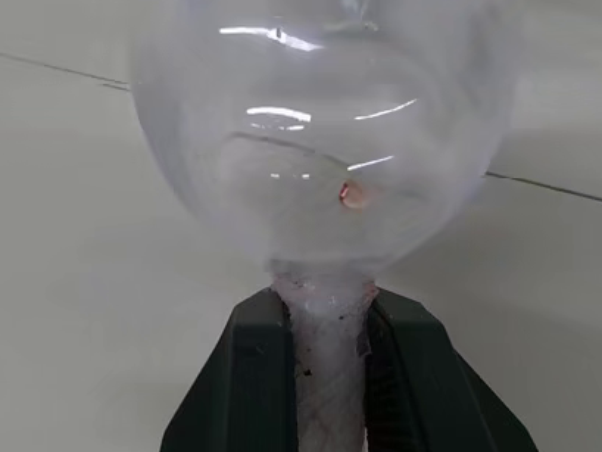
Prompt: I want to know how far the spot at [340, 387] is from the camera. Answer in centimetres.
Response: About 8.2 centimetres.

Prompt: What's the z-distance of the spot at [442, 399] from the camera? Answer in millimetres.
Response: About 67 millimetres.

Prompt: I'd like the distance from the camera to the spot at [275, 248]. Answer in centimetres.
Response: About 9.5 centimetres.

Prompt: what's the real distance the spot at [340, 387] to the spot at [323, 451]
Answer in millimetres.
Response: About 9 millimetres.

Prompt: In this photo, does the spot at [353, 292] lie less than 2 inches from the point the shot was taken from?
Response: Nope.

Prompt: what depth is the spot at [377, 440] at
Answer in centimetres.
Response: About 7.6 centimetres.

